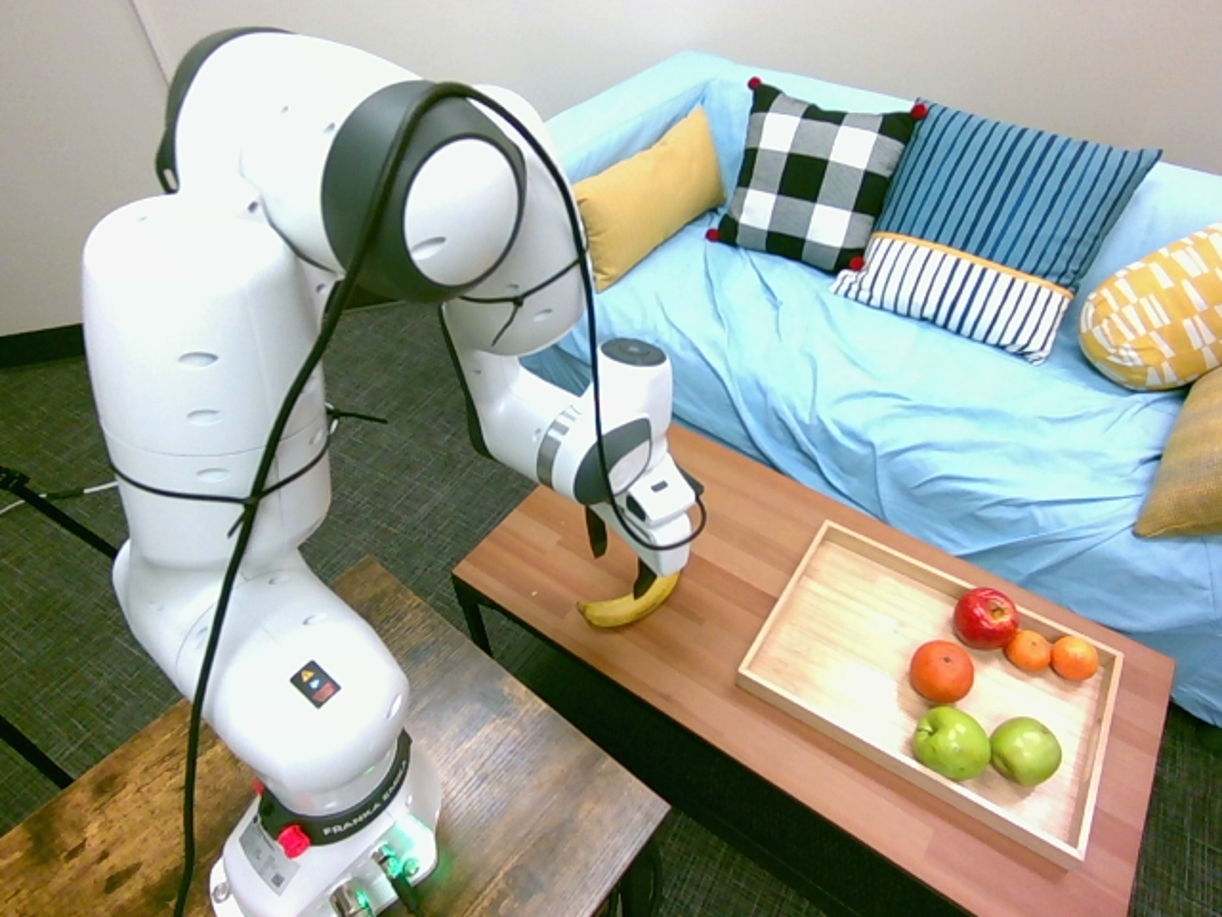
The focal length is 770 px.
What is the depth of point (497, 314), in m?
0.556
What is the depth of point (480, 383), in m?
0.732
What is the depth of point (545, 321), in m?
0.562
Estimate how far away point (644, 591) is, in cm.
98.3
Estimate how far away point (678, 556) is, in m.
0.882
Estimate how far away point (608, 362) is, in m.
0.779
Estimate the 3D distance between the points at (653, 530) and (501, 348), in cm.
33.1
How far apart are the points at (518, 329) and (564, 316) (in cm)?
3.5
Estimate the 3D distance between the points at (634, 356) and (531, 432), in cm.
13.2
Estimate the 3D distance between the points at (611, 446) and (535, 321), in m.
0.209
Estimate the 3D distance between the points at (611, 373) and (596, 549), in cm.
33.5
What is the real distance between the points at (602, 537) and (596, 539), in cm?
0.8
